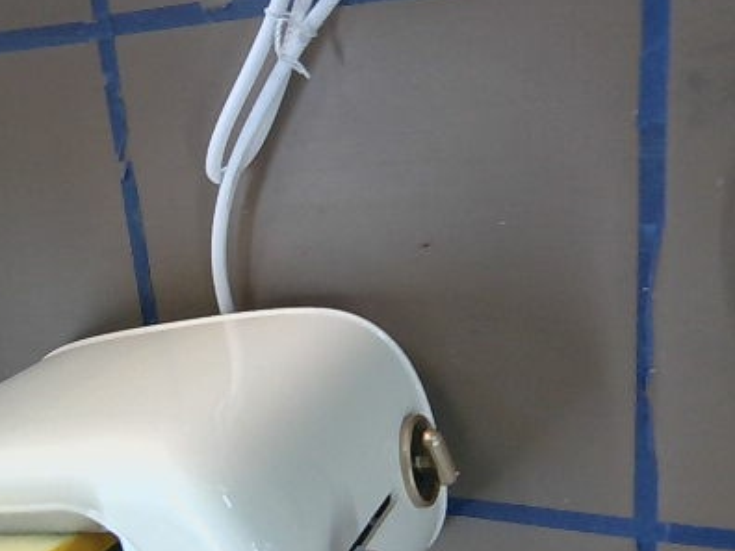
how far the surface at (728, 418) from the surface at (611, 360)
~51 mm
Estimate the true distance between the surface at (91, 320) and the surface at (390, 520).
~216 mm
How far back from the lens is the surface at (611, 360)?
~372 mm
